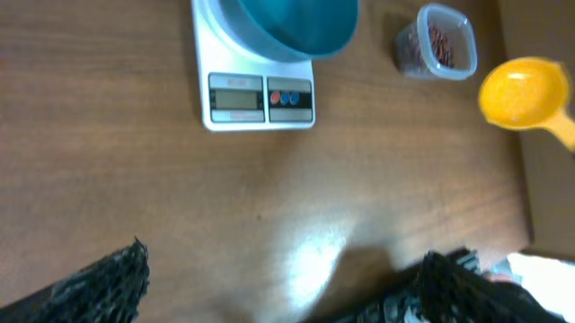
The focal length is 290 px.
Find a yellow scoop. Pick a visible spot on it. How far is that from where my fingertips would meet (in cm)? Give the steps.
Where the fingertips would meet: pixel (285, 264), depth ≈ 9.5 cm
Yellow scoop: pixel (526, 88), depth ≈ 27.5 cm
Ahead = object depth − fingertip depth = 27.5 − 9.5 = 18.0 cm
Right of the fingertips ≈ 22.8 cm
Down from the fingertips ≈ -10.4 cm
Straight-line distance = √(ahead² + right² + down²) = √(18.0² + 22.8² + (-10.4)²) = 30.9 cm
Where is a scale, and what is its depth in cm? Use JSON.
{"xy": [256, 89], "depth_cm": 35.1}
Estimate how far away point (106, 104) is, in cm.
28.3
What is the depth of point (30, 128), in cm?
25.1
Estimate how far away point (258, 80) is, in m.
0.352
